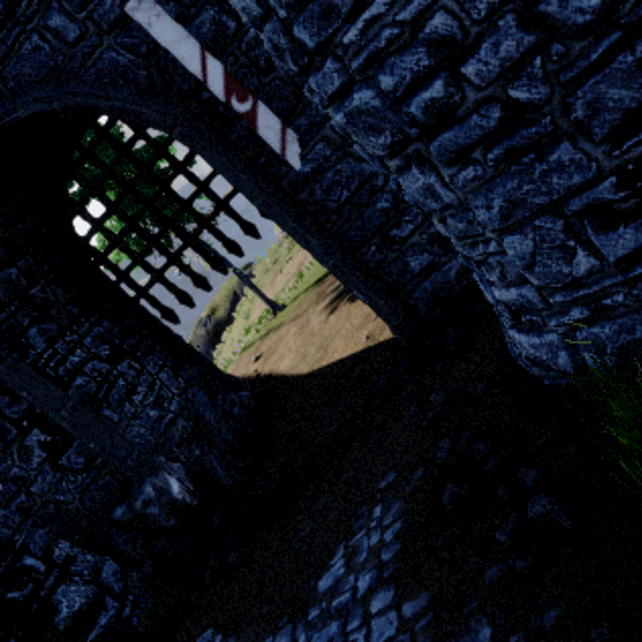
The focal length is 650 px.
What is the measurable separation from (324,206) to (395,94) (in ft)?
14.6

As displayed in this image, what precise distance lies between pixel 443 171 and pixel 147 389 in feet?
29.9

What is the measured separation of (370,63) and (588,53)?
4.95ft

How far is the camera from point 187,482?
11.5 meters

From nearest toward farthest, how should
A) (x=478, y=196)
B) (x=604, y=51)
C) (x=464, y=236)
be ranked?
(x=604, y=51), (x=478, y=196), (x=464, y=236)

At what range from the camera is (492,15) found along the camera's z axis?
4253 mm

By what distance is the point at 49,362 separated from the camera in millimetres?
11251

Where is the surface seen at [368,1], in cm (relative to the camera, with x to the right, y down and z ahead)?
(34, -230, 448)

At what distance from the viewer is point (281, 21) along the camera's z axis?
16.4 feet

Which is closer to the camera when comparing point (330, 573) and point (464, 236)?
point (464, 236)

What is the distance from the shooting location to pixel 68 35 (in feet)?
27.5

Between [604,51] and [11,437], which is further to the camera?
[11,437]

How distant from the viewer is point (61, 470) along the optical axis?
1121 centimetres

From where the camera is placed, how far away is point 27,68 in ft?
28.1

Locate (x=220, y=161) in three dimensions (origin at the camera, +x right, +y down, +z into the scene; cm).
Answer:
(-139, -223, 879)

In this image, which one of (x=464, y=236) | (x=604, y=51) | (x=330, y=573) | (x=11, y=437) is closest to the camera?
(x=604, y=51)

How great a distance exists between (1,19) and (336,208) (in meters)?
5.17

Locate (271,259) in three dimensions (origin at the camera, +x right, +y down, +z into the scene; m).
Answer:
(-3.63, -4.66, 46.70)

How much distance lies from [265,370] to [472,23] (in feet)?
43.3

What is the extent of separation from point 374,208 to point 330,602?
201 inches

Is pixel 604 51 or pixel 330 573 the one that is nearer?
pixel 604 51

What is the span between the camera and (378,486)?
7944 millimetres

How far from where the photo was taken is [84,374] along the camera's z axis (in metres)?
11.7
